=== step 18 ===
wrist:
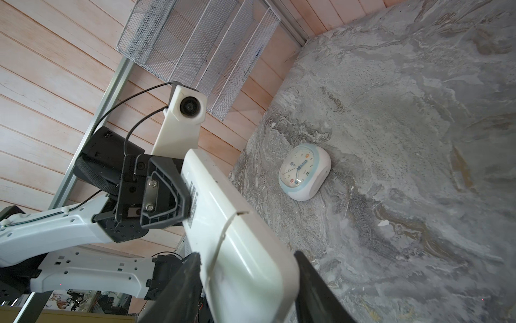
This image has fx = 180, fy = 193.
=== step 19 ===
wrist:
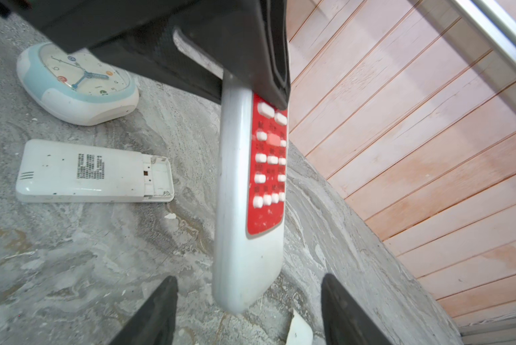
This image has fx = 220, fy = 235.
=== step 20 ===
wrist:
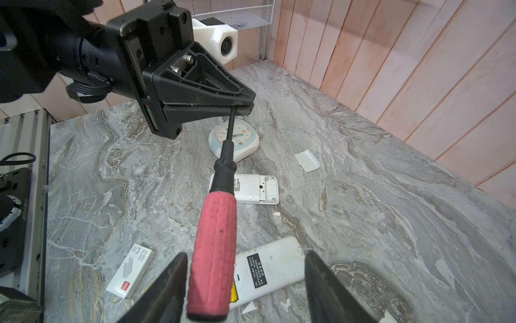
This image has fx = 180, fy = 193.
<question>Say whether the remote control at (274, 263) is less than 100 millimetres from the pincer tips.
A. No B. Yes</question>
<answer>A.</answer>
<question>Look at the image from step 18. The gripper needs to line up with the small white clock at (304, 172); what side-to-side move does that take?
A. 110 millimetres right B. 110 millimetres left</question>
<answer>A.</answer>
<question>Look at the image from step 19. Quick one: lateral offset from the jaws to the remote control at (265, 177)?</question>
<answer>9 millimetres right.</answer>
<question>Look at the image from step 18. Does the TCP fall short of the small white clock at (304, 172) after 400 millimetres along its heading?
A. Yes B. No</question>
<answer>B.</answer>
